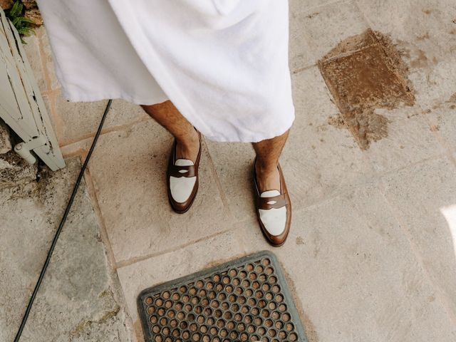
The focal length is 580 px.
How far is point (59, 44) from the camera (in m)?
1.307
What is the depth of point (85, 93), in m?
1.393
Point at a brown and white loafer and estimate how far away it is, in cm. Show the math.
Location: (273, 211)
Edges: (256, 158), (278, 246)
Span in pixels = √((278 − 256)² + (246 − 158)²) = 91 px
Physical span ≈ 27.0 cm
Distance from the camera = focal length × physical span / span in pixels = 580 × 27.0 / 91 = 172.1 cm
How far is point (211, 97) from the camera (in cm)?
131.5
